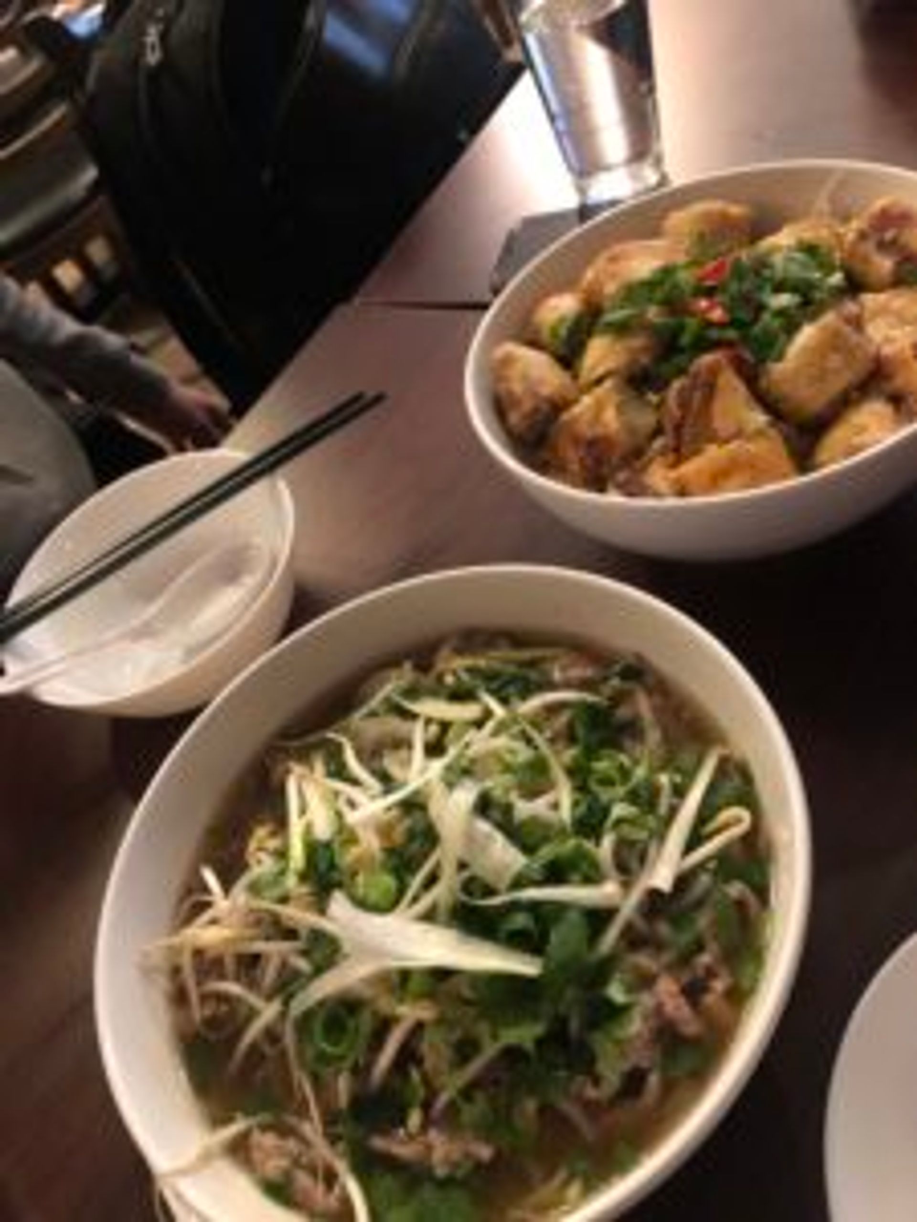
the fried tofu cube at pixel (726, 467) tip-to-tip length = 5 centimeters
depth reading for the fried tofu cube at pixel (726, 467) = 69 centimeters
